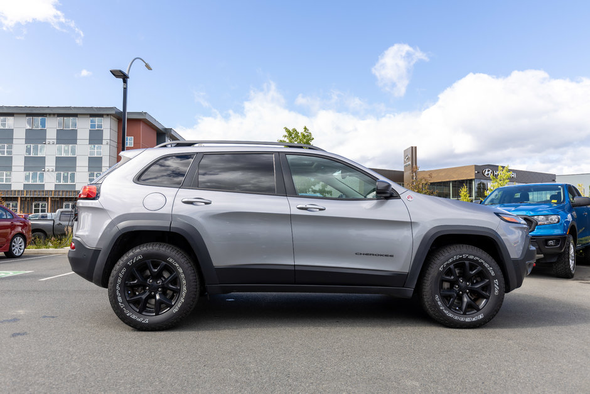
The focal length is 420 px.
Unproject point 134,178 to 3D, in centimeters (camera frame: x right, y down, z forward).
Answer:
(-162, -19, 420)

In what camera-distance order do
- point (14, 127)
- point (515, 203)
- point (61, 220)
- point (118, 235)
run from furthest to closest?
point (14, 127)
point (61, 220)
point (515, 203)
point (118, 235)

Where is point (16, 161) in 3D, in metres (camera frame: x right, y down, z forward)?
(-31.58, -3.98, 47.22)

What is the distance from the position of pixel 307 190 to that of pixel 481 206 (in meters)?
1.82

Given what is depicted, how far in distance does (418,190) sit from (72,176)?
138 ft

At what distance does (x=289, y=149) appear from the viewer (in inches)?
174

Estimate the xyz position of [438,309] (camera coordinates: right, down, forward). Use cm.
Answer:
(140, 110, 407)

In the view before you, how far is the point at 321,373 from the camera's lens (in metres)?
2.95

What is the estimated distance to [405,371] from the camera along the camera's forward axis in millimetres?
2992

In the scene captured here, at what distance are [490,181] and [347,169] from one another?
53.4 metres

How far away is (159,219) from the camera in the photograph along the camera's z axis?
401 cm

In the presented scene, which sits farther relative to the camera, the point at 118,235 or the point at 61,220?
the point at 61,220

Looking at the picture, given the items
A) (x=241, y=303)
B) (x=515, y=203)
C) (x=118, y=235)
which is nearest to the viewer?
(x=118, y=235)

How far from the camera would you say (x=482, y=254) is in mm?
4141

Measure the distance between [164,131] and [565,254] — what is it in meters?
52.6

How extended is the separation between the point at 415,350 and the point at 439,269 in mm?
942

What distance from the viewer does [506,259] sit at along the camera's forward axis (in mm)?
4195

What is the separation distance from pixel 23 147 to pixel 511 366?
2163 inches

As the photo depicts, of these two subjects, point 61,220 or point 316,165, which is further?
point 61,220

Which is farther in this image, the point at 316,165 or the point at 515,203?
the point at 515,203

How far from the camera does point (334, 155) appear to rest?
14.4 feet

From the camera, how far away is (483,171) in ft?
167

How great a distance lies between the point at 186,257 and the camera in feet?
13.1
